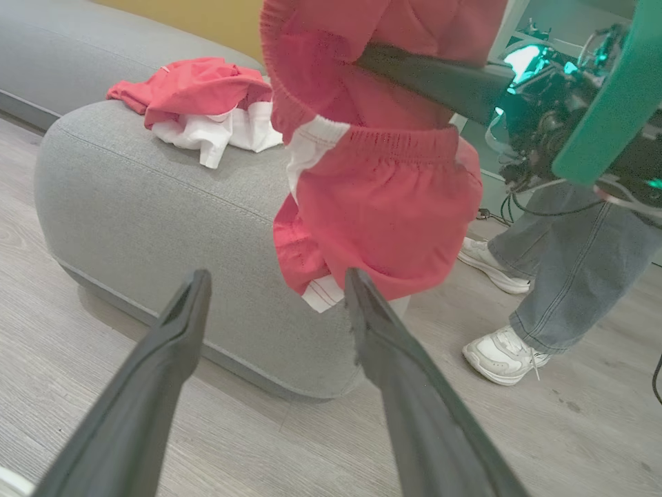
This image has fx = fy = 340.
Work out whether point (281, 400) or point (406, 91) is the more distant one. Tell me briefly.
Point (281, 400), it's more distant.
Find the depth of point (52, 217). (Unit: mm) Tell me briefly.
Estimated at 461 millimetres.
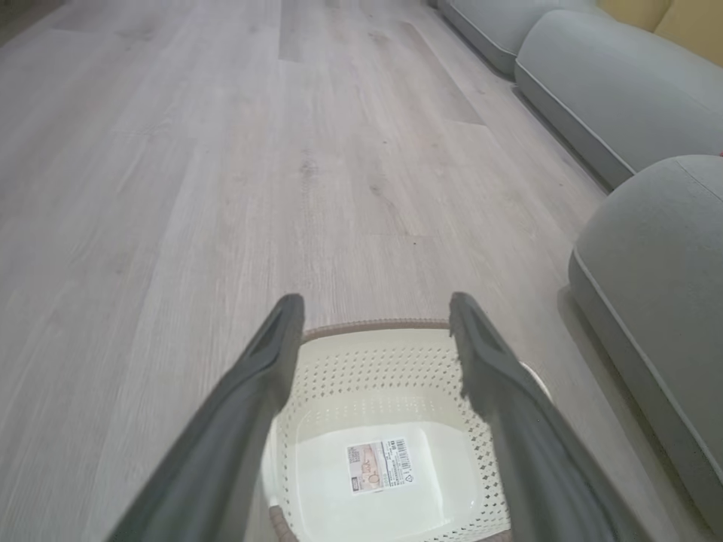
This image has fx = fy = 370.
Work out whether point (634, 419) or point (621, 114) is the more distant one. Tell me briefly.
Point (621, 114), it's more distant.
Find the depth of point (10, 469). (Unit: mm) Tell me briefly.
Estimated at 426 millimetres.
